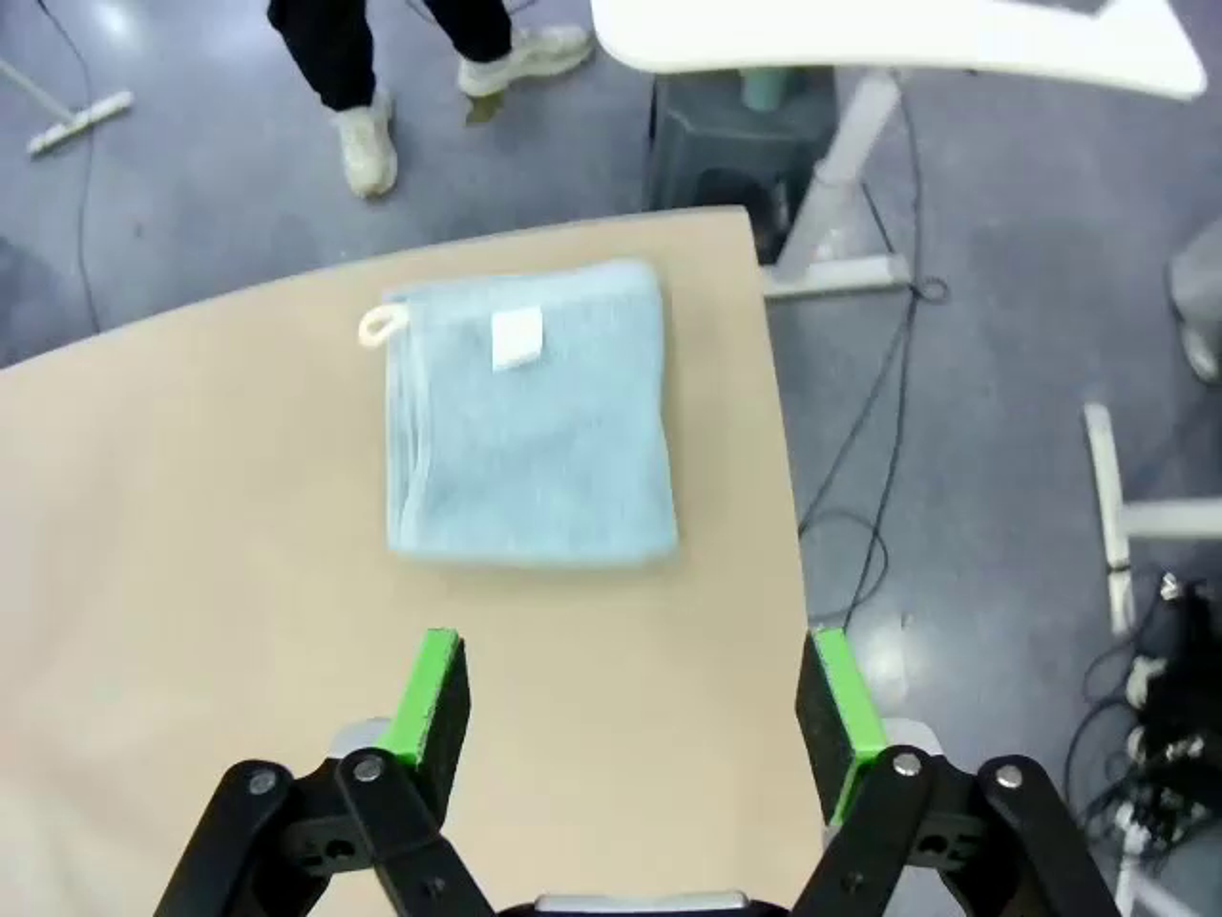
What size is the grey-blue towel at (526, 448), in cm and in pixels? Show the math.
Real size ~ 17.7 cm
Edge pixels: (515, 275), (535, 565)
Size in pixels = sqrt((535 - 515)**2 + (565 - 275)**2) = 291 px
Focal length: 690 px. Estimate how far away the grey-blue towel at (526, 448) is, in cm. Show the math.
Depth = focal length * real size / size in pixels = 690 * 17.7 / 291 = 42.0 cm
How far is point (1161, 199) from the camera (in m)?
1.273
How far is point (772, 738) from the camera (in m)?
0.398
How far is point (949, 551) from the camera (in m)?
1.258
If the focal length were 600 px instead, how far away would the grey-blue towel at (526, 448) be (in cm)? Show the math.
Depth = focal length * real size / size in pixels = 600 * 17.7 / 291 = 36.5 cm
